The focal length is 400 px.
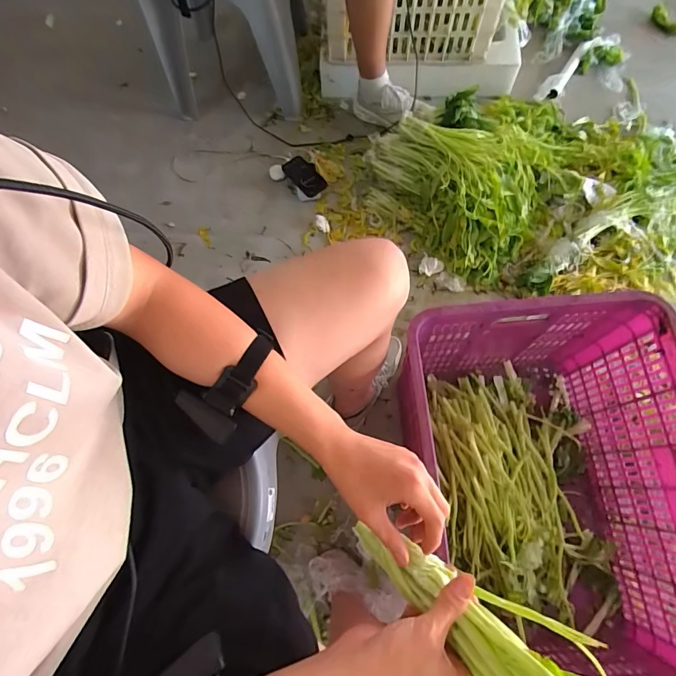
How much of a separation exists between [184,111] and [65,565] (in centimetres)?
148.5

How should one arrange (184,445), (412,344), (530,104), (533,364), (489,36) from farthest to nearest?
(530,104) > (489,36) > (533,364) > (412,344) > (184,445)

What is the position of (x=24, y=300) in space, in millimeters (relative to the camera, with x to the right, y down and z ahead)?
(-217, -26, 274)

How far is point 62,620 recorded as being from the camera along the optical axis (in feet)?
0.86

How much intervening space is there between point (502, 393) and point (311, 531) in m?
0.54

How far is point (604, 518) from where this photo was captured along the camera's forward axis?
31.86 inches

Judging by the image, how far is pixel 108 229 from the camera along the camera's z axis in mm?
341

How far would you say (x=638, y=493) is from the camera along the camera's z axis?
72.2cm

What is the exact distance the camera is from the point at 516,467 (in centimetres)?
79.5

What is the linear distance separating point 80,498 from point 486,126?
3.707 ft

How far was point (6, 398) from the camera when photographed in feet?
0.80

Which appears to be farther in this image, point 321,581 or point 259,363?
point 321,581

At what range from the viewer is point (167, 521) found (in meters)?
0.42

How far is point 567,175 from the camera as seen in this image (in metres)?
1.06

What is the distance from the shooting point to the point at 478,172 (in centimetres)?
101.1

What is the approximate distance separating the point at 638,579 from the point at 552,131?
1142 mm

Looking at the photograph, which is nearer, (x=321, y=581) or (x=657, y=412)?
(x=657, y=412)

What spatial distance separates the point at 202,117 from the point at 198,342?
4.165ft

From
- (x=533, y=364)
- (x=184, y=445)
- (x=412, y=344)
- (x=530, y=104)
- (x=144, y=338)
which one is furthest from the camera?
(x=530, y=104)

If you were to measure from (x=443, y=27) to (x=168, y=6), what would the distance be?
795 mm

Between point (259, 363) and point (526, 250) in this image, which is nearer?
point (259, 363)

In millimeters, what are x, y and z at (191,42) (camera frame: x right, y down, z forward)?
(-481, -971, 1303)

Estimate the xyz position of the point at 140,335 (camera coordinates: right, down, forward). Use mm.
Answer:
(-198, -2, 396)
